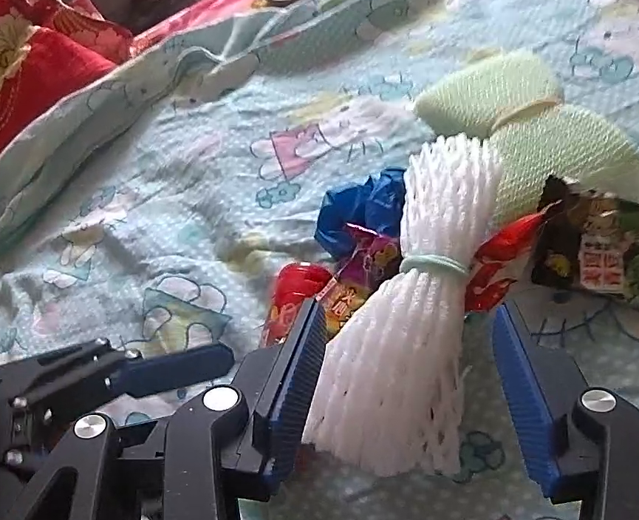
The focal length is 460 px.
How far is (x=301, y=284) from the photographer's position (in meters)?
0.20

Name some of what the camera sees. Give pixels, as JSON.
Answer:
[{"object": "red flowered cushion", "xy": [13, 71]}]

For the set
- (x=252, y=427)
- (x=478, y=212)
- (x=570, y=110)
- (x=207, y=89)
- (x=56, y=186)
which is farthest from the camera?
(x=56, y=186)

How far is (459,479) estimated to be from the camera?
15.4cm

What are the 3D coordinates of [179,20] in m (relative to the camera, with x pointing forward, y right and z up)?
(0.628, -0.239, 0.365)

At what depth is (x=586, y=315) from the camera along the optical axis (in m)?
0.17

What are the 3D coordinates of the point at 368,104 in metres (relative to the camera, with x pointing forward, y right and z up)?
(0.301, 0.032, 0.107)

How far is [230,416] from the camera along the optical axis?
0.260 ft

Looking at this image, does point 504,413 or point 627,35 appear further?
point 627,35

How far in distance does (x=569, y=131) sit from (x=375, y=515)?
18.9 centimetres

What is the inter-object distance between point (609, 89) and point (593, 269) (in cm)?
14.1

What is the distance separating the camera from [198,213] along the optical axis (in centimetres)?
30.7

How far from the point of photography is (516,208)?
0.18 m

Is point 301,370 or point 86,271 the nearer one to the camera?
point 301,370

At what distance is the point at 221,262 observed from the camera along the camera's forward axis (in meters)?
0.28

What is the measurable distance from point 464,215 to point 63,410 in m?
0.19

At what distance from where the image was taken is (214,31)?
42.4 cm

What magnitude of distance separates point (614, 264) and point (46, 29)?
0.66 m
